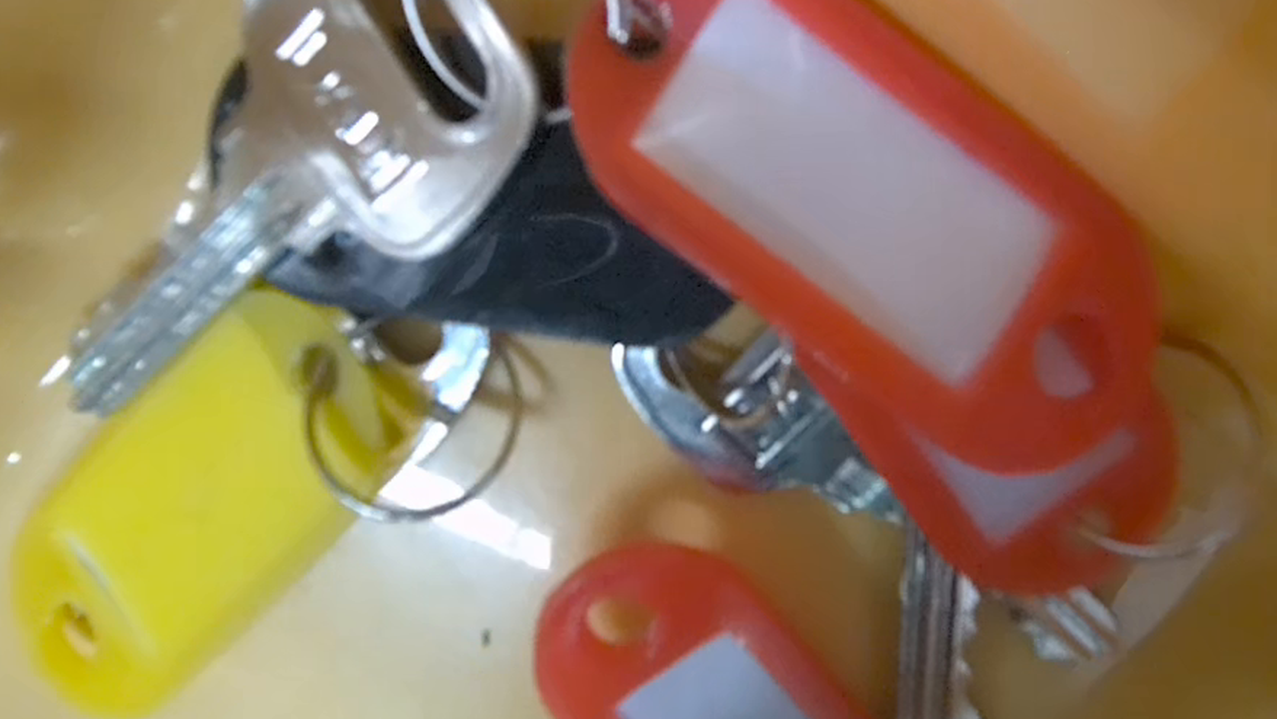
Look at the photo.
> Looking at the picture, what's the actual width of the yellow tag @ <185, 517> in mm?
21
